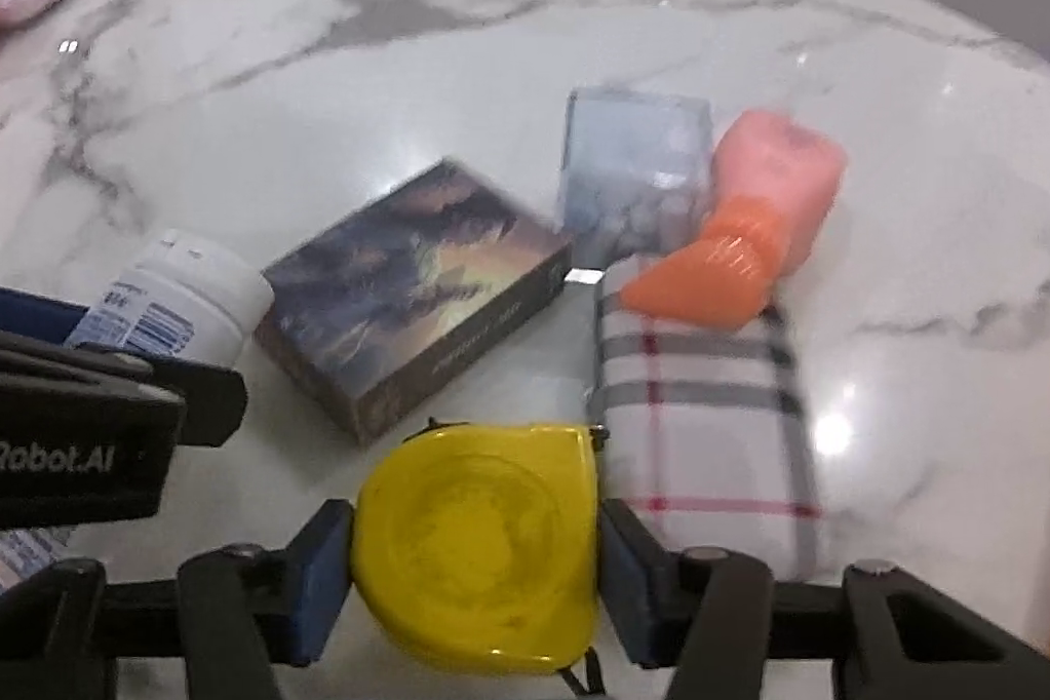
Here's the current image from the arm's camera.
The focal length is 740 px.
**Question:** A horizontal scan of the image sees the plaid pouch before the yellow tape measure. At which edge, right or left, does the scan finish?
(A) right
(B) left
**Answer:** B

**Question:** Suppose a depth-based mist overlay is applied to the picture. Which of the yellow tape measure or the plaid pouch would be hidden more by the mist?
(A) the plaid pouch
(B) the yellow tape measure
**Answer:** A

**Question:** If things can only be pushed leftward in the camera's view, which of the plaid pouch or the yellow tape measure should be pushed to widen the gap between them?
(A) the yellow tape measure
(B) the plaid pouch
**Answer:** A

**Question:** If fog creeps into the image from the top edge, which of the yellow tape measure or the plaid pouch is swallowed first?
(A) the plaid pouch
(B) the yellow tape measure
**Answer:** A

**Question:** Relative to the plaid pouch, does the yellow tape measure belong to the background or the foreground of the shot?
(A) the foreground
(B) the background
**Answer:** A

